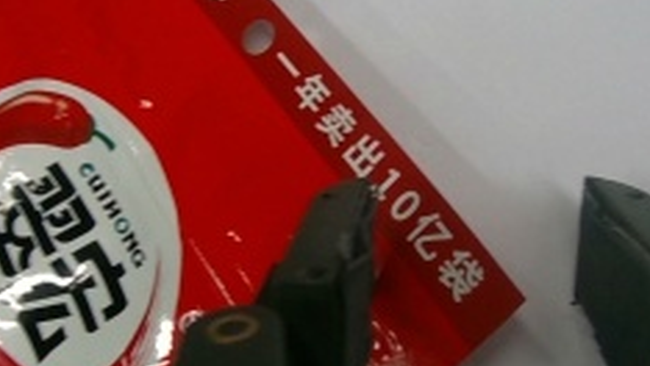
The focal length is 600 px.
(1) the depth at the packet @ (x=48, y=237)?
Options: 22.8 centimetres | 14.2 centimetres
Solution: 14.2 centimetres
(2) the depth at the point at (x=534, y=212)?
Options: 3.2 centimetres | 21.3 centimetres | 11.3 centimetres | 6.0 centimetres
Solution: 11.3 centimetres
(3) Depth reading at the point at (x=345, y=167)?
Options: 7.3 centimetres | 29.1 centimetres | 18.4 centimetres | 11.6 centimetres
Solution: 11.6 centimetres
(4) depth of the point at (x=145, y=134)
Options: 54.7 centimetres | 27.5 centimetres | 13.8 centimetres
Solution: 13.8 centimetres
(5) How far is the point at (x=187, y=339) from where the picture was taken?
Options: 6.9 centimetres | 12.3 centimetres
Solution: 6.9 centimetres
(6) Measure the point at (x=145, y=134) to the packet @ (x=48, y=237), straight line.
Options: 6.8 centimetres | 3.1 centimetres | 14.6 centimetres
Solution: 3.1 centimetres
